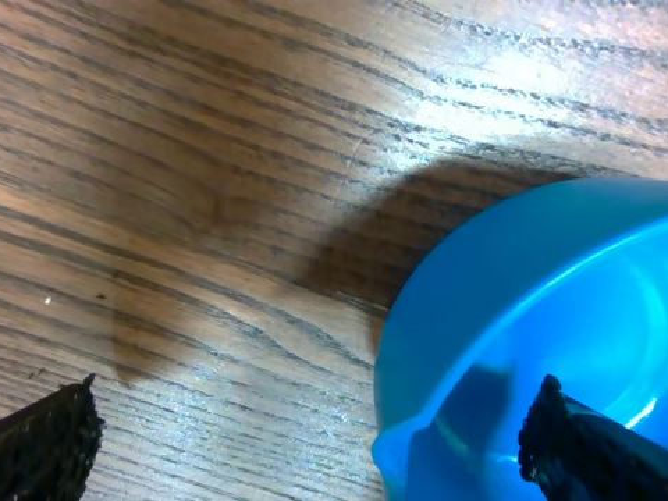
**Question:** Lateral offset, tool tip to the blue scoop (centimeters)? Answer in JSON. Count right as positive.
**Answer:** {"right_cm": 6.0}

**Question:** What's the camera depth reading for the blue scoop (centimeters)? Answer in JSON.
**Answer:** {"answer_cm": 9.7}

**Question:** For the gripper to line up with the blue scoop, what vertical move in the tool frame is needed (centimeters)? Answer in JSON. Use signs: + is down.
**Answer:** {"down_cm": -2.3}

